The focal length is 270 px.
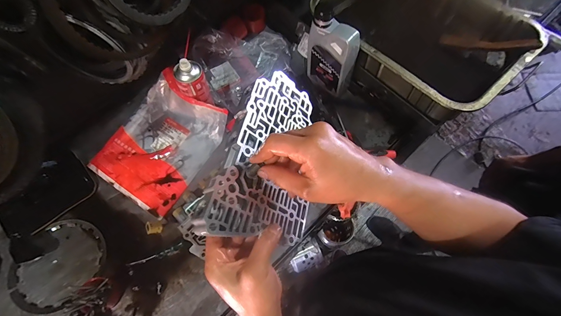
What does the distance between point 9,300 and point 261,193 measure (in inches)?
25.90

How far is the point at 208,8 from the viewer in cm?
76.0

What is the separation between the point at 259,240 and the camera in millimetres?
300

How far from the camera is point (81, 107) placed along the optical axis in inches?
27.89

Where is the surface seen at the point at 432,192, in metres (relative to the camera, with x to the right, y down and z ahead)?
(0.176, 0.040, 0.310)

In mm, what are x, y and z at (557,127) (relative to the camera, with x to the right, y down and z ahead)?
(1559, -170, 1491)

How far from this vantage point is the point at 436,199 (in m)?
0.313

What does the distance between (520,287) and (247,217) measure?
25.9 centimetres

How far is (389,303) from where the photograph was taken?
0.962ft

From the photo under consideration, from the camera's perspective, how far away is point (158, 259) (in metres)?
0.619

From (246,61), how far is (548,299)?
79.0 cm

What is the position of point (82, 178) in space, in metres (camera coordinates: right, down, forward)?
(-0.513, 0.053, 0.719)

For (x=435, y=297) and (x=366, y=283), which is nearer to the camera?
(x=435, y=297)

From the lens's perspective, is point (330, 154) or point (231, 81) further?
point (231, 81)

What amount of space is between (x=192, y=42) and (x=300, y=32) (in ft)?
1.025

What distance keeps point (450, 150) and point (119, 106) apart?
1.569 metres

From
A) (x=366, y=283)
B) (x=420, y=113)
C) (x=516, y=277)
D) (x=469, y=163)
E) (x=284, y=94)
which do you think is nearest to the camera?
(x=516, y=277)

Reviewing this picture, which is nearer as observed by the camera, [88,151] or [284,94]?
[284,94]

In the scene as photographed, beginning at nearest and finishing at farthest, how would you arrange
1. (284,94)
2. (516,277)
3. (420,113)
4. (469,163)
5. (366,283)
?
(516,277) < (366,283) < (284,94) < (420,113) < (469,163)

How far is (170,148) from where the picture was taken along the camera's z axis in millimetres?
714

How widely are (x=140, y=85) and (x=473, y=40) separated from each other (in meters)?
0.870

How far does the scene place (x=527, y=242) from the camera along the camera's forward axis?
0.293 m

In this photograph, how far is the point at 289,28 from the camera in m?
0.824
